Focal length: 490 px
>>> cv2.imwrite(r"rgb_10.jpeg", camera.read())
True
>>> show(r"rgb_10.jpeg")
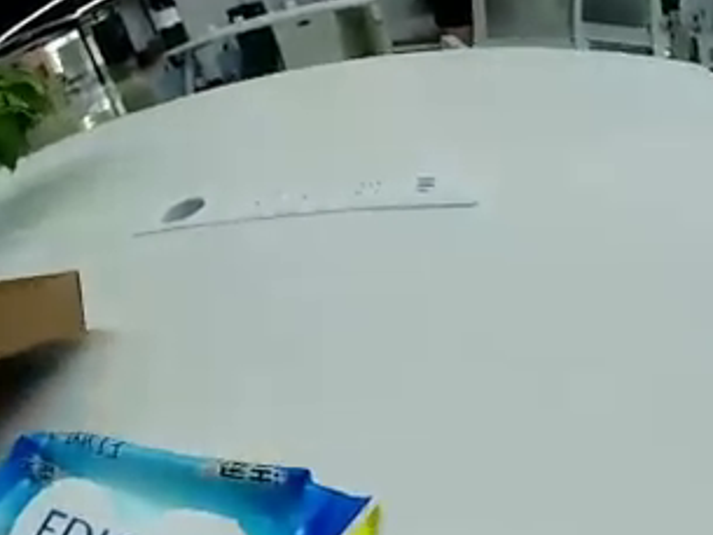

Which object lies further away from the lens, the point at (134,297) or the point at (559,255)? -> The point at (134,297)
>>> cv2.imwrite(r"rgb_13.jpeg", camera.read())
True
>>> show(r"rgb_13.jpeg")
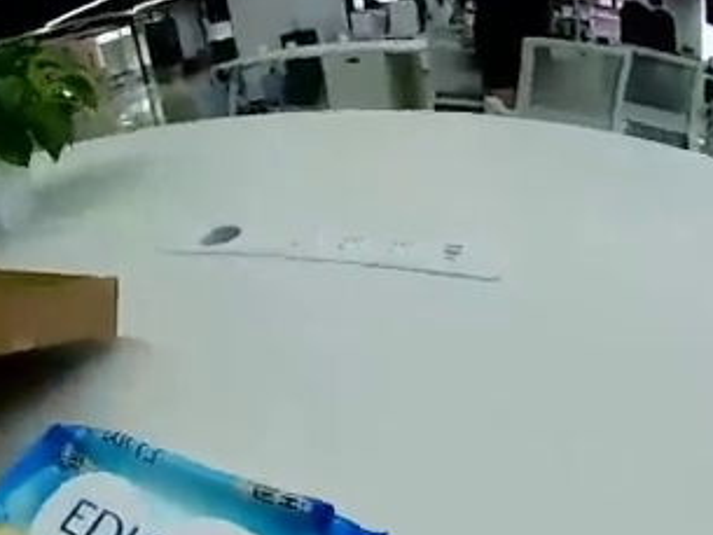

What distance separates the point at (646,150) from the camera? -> ~70.8 cm
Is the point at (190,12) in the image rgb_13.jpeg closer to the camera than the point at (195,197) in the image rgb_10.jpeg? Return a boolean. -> False
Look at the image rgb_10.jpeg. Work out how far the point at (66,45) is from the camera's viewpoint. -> ~483.4 cm
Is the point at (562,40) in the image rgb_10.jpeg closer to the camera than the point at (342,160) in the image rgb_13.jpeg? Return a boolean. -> False
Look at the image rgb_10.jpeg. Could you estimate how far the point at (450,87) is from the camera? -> ~60.0 cm
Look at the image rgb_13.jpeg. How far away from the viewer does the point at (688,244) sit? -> ~41.1 cm
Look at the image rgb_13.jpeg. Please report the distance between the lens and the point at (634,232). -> ~42.9 cm
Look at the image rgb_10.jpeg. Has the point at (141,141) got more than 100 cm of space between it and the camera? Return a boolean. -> False
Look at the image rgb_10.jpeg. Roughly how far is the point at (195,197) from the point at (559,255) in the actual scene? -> ~32.7 cm
